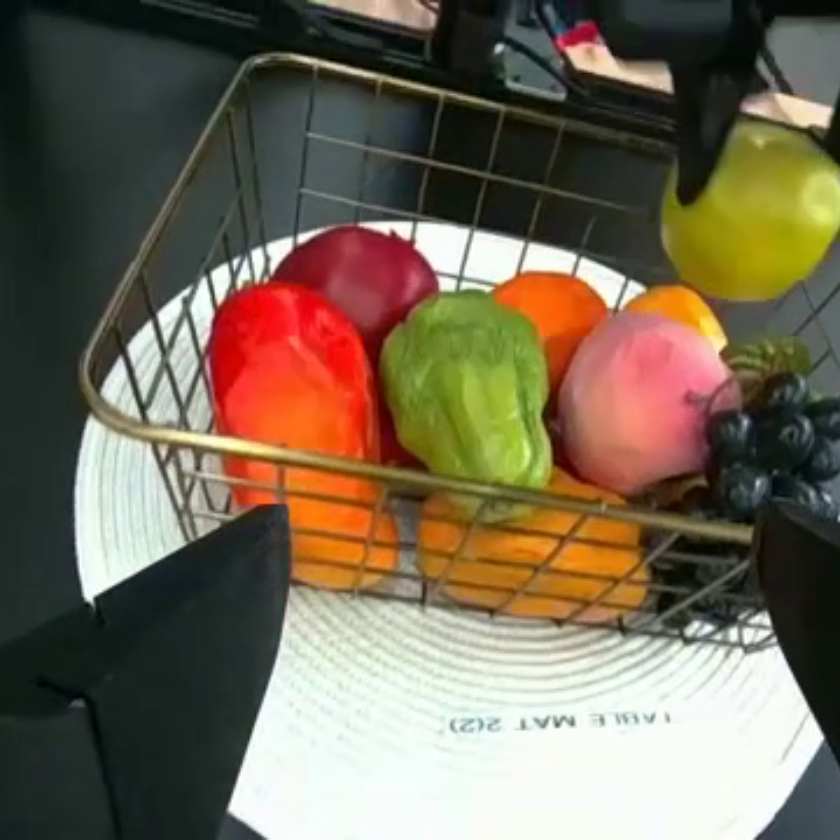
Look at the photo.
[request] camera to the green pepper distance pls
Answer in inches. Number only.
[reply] 10
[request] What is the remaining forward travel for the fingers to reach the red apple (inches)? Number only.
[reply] 9
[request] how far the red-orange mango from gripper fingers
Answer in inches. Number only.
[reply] 7
